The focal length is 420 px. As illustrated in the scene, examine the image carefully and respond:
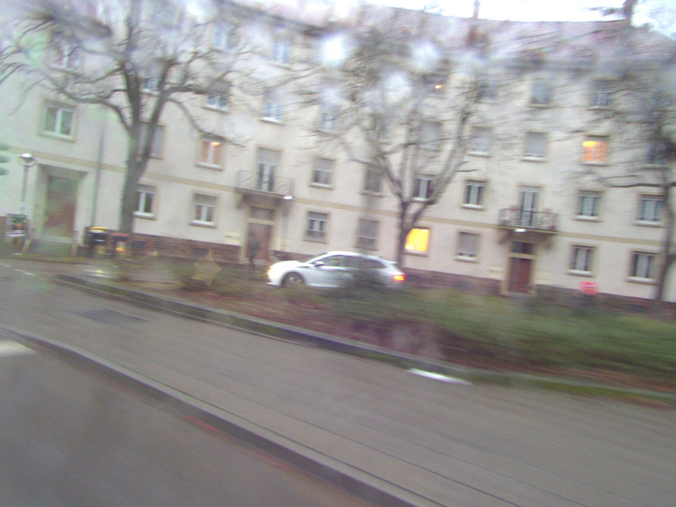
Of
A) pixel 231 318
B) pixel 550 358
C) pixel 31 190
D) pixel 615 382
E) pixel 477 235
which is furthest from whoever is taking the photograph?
pixel 477 235

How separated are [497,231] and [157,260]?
18.2m

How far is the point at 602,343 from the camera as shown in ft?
18.4

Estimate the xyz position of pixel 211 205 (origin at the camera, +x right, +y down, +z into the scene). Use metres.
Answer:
(-6.88, -2.53, 23.20)

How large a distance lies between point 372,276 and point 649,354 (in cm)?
462

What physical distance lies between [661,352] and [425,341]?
299 cm

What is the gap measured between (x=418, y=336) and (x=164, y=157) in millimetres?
20188

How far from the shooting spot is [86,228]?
2102cm

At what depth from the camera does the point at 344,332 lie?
6.63m

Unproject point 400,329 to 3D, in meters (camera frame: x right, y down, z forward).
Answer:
(0.93, 1.09, 6.08)

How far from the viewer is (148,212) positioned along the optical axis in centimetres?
2241

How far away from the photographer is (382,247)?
80.6 ft

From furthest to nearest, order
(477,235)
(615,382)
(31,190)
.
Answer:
(477,235) → (31,190) → (615,382)

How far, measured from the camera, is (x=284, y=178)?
943 inches

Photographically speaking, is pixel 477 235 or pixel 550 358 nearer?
pixel 550 358

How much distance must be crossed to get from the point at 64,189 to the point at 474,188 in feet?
71.3

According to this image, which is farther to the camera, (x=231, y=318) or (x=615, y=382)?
(x=231, y=318)

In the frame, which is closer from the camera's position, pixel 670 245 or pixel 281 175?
pixel 670 245

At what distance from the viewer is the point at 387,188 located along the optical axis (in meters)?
24.6

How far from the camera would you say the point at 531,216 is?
22881mm

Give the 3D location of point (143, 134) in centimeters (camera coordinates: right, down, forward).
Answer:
(-987, -581, 2202)

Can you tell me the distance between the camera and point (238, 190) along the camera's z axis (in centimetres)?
2251

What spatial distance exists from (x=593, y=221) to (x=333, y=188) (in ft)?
48.5
